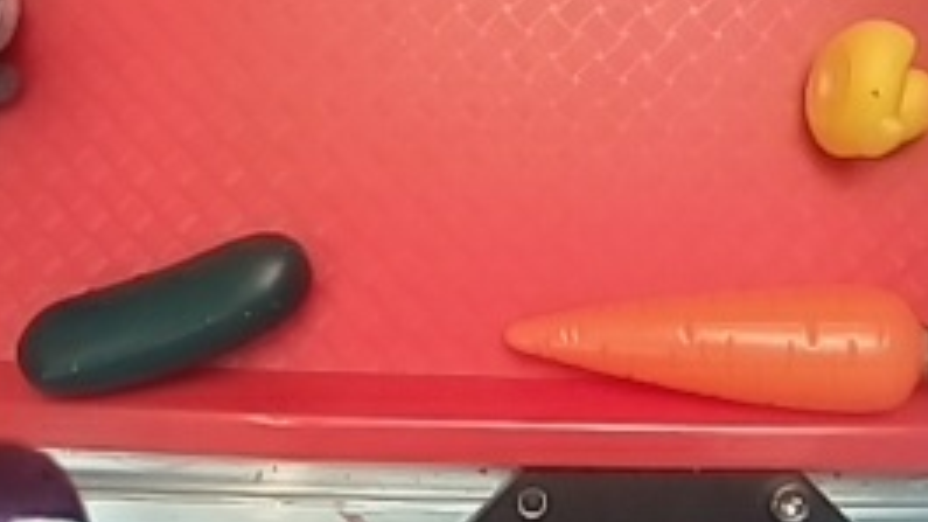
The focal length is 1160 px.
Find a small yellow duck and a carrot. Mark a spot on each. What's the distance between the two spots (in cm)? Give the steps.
Small yellow duck: at (870, 92), depth ≈ 28.0 cm
Carrot: at (772, 348), depth ≈ 27.2 cm
Difference in the image plane ≈ 6.6 cm
Depth difference = 28.0 - 27.2 = 0.8 cm
Total distance = √(difference in the image plane² + depth difference²) = √(6.6² + 0.8²) = 6.6 cm
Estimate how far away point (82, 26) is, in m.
0.300
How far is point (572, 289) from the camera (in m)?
0.291
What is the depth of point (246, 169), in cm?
29.6
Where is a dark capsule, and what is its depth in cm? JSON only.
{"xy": [159, 313], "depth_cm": 27.5}
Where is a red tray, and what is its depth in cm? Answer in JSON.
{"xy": [478, 401], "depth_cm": 28.2}
